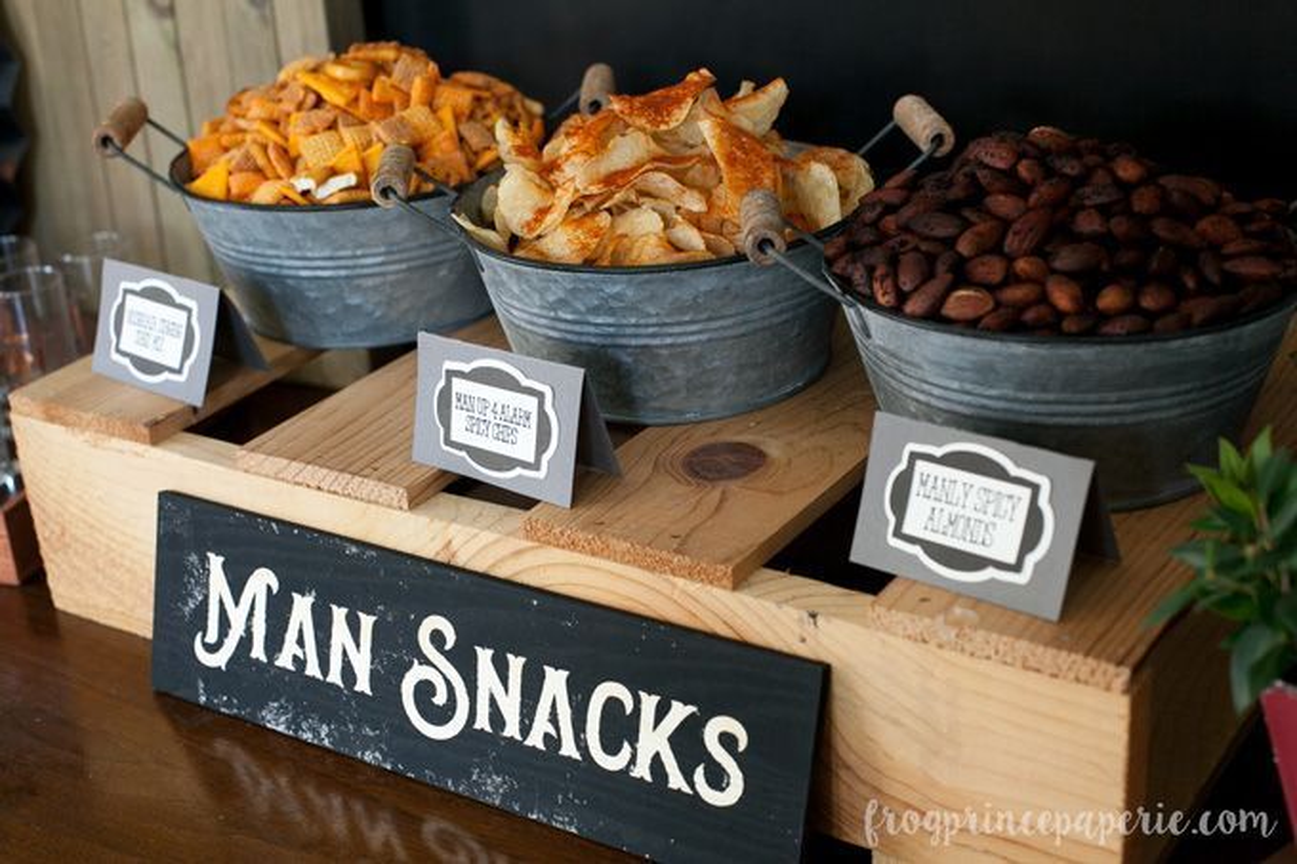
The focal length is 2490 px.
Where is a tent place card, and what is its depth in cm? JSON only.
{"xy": [977, 514], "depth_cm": 92.8}
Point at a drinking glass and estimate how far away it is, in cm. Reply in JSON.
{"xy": [88, 281], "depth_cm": 144.9}
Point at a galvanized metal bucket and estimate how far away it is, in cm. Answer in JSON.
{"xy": [323, 260], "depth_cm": 117.0}
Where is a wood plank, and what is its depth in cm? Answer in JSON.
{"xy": [716, 489], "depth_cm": 103.4}
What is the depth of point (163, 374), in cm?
116.8
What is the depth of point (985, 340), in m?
0.928
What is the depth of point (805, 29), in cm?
123.8
